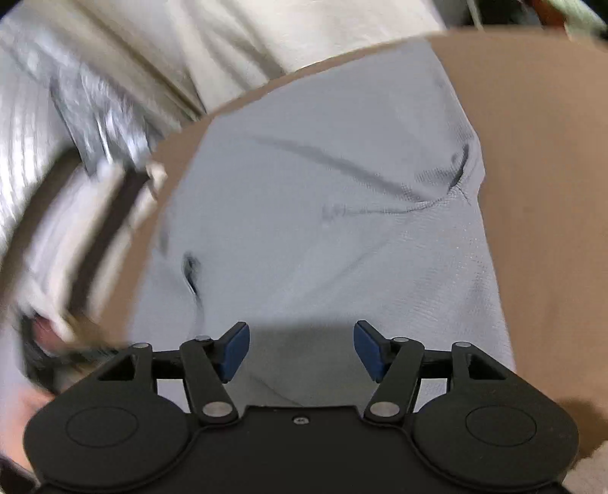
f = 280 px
When you look at this picture and think about how far things are from the camera, which would you say is nearer, the spot at pixel <423, 110> or the spot at pixel <495, 351>?
spot at pixel <495, 351>
When you look at this picture and think about how far things are from the camera, which would you say is nearer, the spot at pixel <187, 288> or the spot at pixel <351, 168>?
spot at pixel <351, 168>
Please tell me the depth of the spot at pixel <248, 319> as seen from the camera. Give it in centimetres. Just the number.
25.3
What's the length of the vector from the spot at pixel <495, 351> to the spot at pixel <252, 263> (centimetres)? Just the number.
23.0
